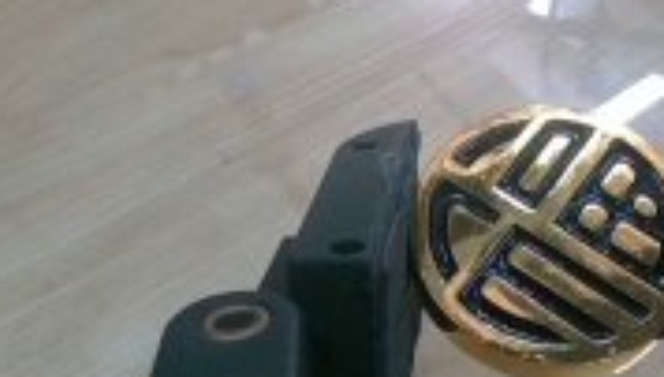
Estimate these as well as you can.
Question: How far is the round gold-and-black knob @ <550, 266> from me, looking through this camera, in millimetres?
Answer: 89 millimetres

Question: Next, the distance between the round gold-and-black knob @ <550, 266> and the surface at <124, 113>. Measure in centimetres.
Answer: 15.8 centimetres

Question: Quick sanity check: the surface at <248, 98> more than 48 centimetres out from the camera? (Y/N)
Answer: N

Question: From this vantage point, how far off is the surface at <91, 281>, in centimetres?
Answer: 19.7 centimetres

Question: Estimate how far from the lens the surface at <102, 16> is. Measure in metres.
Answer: 0.243 metres

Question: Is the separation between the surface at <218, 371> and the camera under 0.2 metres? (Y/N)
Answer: Y

